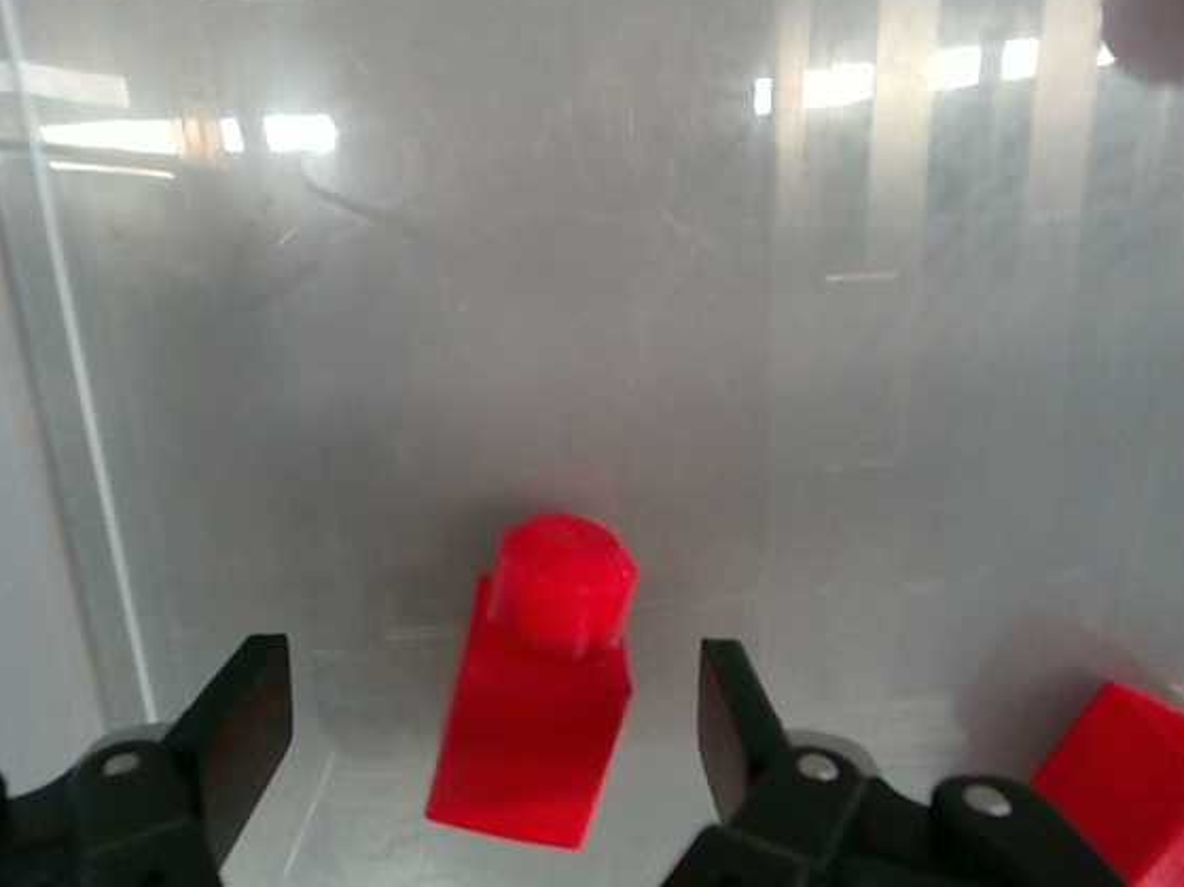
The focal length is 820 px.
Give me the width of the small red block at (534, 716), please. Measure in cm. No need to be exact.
Around 3 cm, I'd say.
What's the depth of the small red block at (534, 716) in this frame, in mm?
Maybe 144 mm.
